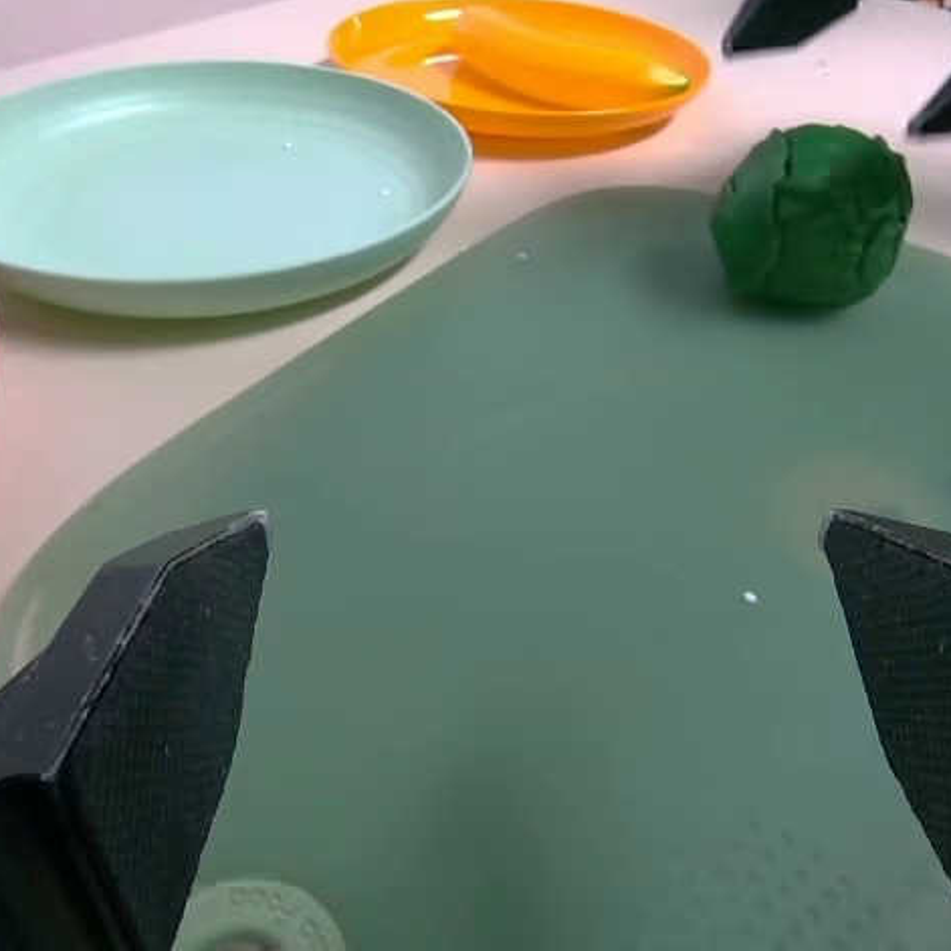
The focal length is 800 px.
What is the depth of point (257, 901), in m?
0.12
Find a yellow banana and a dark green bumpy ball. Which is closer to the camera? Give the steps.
Yellow banana: pixel (558, 71), depth ≈ 40.1 cm
Dark green bumpy ball: pixel (812, 208), depth ≈ 23.2 cm
Depths: 23.2 < 40.1
Closer to the camera: dark green bumpy ball
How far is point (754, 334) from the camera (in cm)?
24.7
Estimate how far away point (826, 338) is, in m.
0.25
